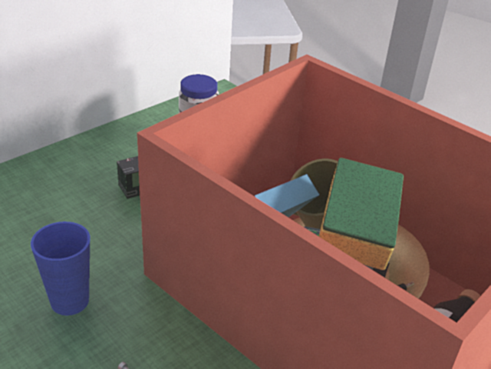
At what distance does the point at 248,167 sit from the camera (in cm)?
89.7

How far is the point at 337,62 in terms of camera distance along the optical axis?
314.1 centimetres

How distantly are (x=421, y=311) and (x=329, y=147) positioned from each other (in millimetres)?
423

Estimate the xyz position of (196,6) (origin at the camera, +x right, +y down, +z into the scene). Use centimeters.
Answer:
(-8.7, -31.4, 114.5)

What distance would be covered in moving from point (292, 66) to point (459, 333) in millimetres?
458

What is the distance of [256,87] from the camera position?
823 mm

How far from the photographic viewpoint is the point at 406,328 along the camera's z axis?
54.9 centimetres

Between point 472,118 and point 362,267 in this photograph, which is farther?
point 472,118

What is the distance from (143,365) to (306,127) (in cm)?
40.7

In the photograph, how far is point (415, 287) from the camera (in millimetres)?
763

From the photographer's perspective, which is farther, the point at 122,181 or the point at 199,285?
the point at 122,181

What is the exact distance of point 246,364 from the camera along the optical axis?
2.447 ft

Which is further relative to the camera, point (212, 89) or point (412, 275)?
point (212, 89)

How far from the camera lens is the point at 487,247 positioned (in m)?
0.807

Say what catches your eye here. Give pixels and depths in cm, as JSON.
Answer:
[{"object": "cup", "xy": [64, 272], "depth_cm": 73.4}]

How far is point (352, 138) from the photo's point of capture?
887 mm

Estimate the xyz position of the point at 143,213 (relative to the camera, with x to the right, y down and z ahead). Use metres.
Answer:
(-0.123, 0.035, 0.782)

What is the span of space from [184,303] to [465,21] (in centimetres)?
329.7
